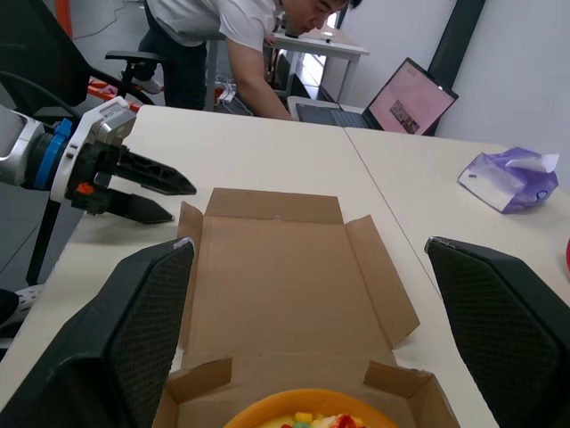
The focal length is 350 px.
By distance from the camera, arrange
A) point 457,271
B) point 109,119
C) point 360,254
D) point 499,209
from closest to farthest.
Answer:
point 457,271 → point 109,119 → point 360,254 → point 499,209

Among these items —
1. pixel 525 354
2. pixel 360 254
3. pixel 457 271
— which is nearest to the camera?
pixel 525 354

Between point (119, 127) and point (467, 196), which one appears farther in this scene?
point (467, 196)

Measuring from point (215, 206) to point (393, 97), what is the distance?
74.3 cm

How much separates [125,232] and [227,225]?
110mm

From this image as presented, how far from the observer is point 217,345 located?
0.288 m

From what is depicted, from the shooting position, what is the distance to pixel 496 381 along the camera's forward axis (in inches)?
2.84

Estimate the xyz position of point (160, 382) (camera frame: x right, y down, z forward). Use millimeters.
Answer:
(-27, 36, 76)

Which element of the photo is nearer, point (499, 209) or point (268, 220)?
point (268, 220)

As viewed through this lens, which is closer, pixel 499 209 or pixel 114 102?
pixel 114 102

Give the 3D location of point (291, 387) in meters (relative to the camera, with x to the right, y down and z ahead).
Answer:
(0.006, 0.131, 0.269)

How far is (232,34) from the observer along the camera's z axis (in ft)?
3.186

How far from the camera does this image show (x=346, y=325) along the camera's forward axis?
0.324 m

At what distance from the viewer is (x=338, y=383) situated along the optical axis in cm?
27.6

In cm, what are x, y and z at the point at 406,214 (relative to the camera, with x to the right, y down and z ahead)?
(17.2, -0.3, 49.4)

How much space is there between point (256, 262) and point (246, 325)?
0.079 m

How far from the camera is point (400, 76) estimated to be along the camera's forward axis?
3.217 feet

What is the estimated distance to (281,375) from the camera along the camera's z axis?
0.903 feet

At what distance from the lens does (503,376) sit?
7.0 cm

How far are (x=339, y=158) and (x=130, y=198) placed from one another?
14.03 inches

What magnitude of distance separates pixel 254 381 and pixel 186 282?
0.204 metres

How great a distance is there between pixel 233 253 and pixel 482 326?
315 millimetres

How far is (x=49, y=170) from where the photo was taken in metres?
0.307
